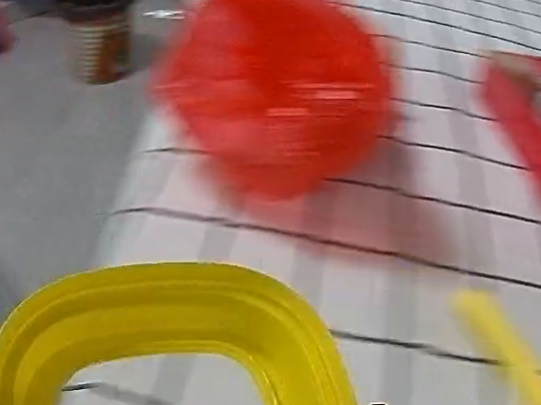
Would cropping away the left half of this picture keep the yellow foam dart in view? -> Yes.
Does the yellow foam dart fall inside the right half of the frame? -> Yes.
